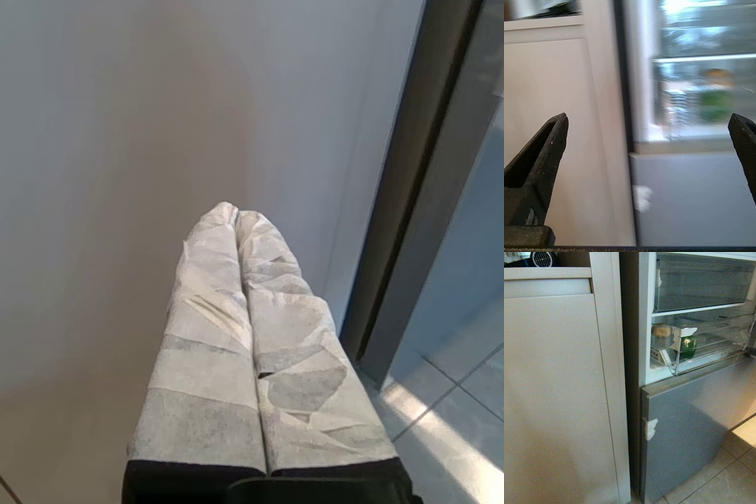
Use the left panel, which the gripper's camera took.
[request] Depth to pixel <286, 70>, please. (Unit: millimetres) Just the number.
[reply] 423
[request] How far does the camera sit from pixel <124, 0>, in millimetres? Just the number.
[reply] 292
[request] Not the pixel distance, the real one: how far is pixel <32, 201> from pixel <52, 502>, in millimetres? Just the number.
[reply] 414
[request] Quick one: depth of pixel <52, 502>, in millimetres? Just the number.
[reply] 571
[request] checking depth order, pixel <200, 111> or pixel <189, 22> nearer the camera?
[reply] pixel <189, 22>
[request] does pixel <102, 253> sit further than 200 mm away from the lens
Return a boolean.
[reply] true
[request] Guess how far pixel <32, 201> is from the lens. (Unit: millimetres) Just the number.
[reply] 323
